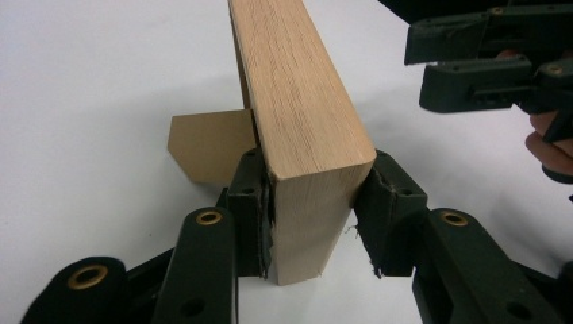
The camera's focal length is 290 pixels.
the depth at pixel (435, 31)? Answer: 153 mm
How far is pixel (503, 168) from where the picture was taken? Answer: 314 mm
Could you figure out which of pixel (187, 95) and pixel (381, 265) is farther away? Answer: pixel (187, 95)
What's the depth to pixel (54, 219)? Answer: 153 mm
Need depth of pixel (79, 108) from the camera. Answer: 197 mm
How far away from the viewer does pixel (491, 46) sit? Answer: 161 mm
